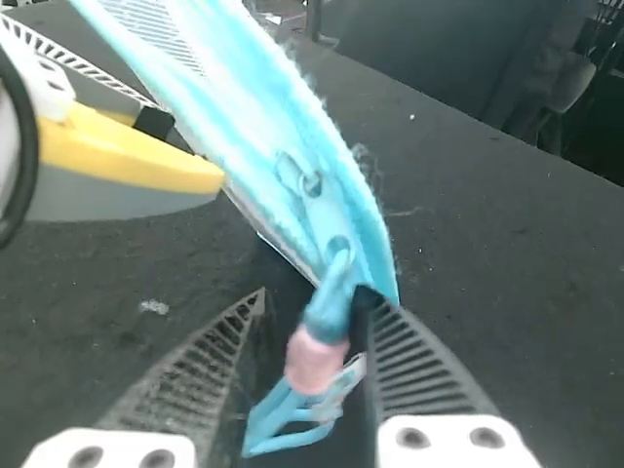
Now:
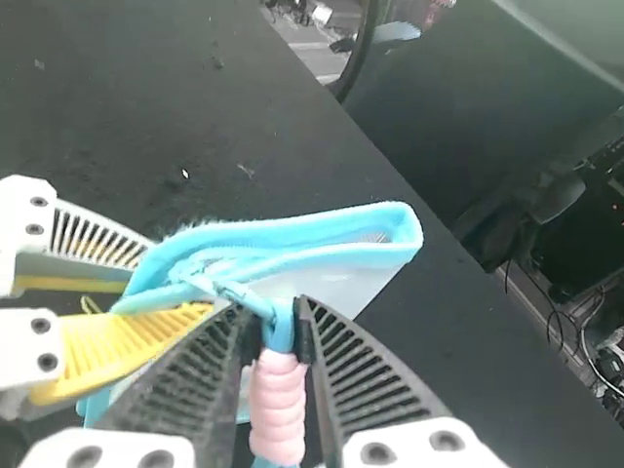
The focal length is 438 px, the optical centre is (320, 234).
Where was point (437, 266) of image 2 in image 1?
[479, 157]
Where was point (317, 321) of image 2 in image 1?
moved
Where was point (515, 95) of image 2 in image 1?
out of view
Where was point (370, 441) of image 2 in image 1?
on the gripper
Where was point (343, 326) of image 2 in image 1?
on the gripper
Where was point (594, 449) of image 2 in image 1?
out of view
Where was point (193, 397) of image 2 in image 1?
on the gripper
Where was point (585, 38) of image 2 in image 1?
out of view
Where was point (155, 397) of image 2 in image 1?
on the gripper
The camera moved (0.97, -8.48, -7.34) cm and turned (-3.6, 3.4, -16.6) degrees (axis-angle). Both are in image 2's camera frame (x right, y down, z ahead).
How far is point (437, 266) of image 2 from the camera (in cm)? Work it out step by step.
Same point in image 1: (479, 157)
Lens distortion: small
Without the rotation = (479, 157) rotated by (3.6, -3.4, 16.6) degrees = (471, 175)
Shift in y = 175 - 266 = -91 px
Pixels from centre = 175 - 234 = -59 px
Depth = (focal length * move down - pixels from centre * move ahead) / shift = (438 * (-8.48) - (-59) * (-7.34)) / (-91) = (-3714.24 - 433.06) / (-91) = -4147.3 / (-91) = 45.6 cm
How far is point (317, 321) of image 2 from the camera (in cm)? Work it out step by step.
Same point in image 1: it moved, so can't triangulate
Depth ~ 12.0 cm
